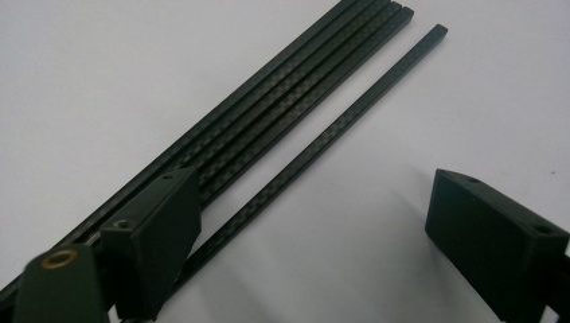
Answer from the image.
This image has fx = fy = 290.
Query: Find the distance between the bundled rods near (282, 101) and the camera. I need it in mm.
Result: I'd estimate 122mm.
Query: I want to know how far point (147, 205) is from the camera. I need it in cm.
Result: Roughly 6.6cm.
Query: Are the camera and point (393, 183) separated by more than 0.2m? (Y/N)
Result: N
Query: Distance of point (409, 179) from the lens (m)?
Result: Somewhere near 0.110m.
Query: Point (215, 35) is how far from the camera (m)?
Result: Point (215, 35) sits about 0.142m away.
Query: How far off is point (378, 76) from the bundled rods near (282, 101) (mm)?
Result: Somewhere around 46mm.
